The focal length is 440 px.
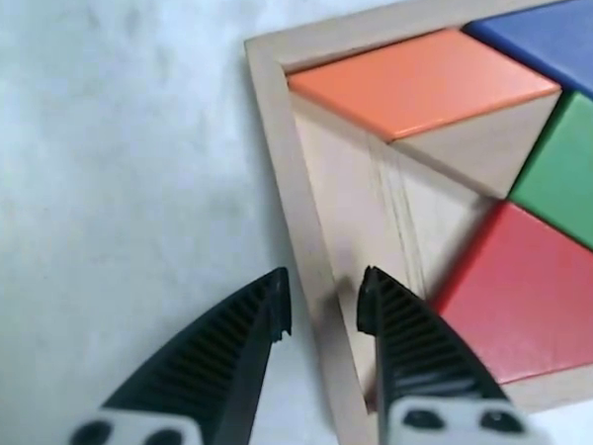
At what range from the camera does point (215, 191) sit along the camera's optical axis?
0.424 ft

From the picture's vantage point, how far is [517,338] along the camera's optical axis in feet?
0.389

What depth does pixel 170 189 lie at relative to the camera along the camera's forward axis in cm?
12.9

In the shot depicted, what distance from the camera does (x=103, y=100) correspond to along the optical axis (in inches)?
5.02

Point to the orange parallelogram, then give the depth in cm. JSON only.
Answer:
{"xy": [423, 77], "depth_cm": 12.2}

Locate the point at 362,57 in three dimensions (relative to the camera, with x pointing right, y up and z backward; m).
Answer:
(0.018, 0.045, -0.123)

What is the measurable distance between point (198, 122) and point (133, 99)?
18mm

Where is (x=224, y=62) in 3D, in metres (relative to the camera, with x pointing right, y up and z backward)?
(-0.020, 0.045, -0.127)

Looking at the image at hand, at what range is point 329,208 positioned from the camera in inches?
4.94

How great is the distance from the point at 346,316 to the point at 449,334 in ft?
0.118

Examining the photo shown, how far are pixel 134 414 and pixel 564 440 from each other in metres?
0.121

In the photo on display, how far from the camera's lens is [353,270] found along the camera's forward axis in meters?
0.126

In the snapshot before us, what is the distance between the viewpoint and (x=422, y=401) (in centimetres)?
7.7

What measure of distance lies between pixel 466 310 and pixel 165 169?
0.092m

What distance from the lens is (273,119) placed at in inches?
4.82
